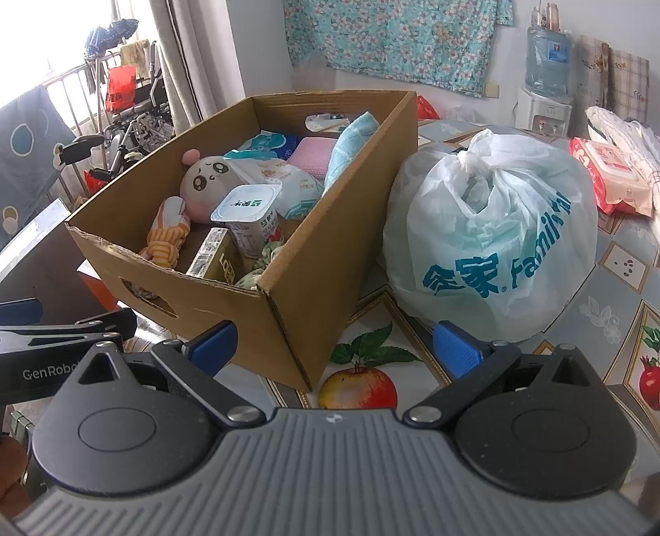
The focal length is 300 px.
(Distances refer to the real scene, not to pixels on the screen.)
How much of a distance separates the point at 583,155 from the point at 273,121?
54.3cm

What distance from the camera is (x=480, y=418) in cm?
5.2

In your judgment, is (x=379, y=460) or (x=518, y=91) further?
(x=518, y=91)

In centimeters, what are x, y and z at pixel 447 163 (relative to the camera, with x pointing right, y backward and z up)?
(9.7, -24.4, 7.5)

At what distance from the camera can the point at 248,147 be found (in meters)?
0.486

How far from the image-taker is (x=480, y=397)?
0.061 m

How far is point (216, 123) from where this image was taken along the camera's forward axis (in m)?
0.440

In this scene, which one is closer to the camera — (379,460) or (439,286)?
(379,460)

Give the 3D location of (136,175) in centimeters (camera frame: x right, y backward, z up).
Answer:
(-25.3, -33.2, 9.8)

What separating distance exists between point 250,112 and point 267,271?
0.451 m

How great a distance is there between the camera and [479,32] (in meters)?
1.273

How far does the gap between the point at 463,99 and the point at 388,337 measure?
1819 millimetres

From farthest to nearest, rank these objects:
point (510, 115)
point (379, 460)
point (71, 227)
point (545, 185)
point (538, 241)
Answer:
point (510, 115) > point (71, 227) > point (545, 185) > point (538, 241) > point (379, 460)

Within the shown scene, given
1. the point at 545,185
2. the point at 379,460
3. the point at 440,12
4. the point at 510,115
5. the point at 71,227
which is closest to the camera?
the point at 379,460

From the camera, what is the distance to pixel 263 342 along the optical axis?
0.178 metres

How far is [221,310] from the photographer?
172 mm

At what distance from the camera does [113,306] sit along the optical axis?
480 millimetres

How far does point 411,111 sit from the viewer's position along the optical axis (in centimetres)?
36.2

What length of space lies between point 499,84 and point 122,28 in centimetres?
242.4

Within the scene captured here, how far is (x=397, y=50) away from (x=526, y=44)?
0.770 m

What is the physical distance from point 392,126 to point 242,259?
0.207m

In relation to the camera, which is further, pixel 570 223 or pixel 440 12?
pixel 440 12

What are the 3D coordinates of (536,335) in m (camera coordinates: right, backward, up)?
(0.182, -0.226, -0.076)
